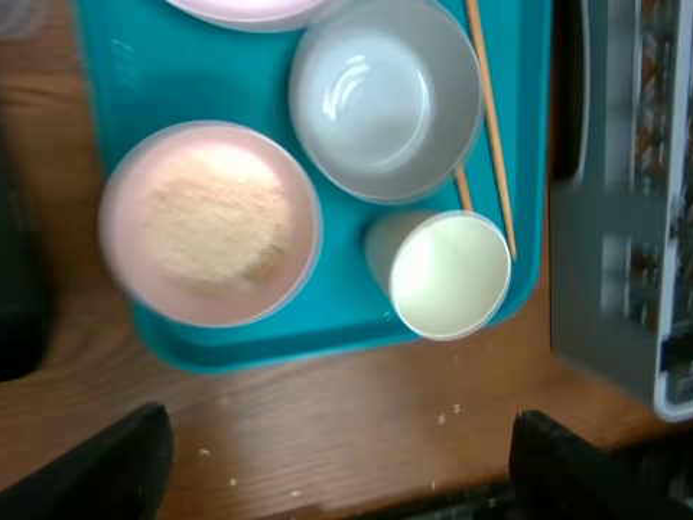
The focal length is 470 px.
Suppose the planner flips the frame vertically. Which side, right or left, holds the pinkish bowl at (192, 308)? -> left
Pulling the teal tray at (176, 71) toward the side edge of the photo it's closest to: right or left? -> left
